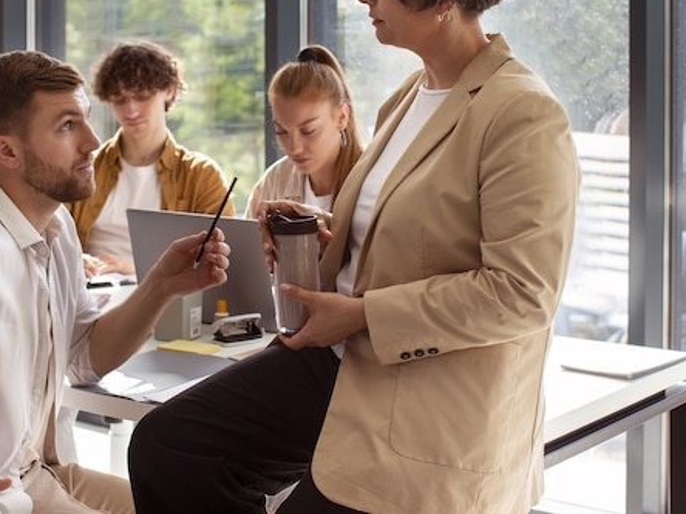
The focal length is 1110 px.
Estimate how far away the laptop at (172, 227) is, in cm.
262.1
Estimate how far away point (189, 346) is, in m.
2.506
